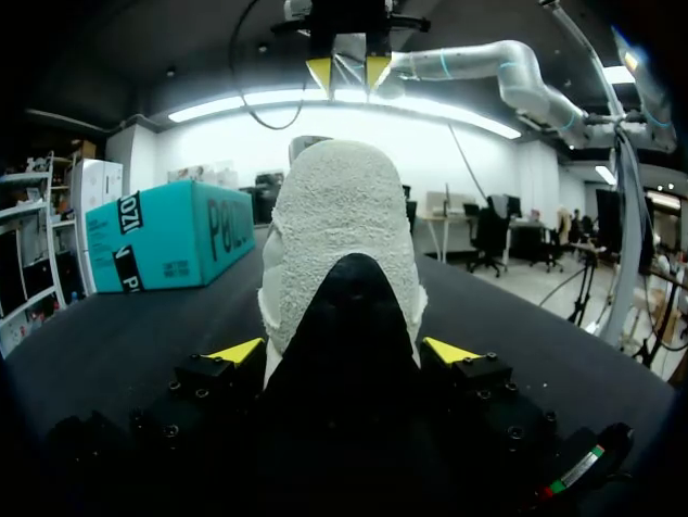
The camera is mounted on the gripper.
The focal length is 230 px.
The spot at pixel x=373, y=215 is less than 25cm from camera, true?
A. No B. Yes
B.
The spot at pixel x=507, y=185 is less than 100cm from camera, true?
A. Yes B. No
B.
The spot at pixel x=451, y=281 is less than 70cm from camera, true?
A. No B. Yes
B.
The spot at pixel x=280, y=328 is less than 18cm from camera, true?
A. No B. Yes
B.
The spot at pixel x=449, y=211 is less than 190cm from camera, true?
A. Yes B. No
B.
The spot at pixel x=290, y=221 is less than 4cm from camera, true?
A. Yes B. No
B.
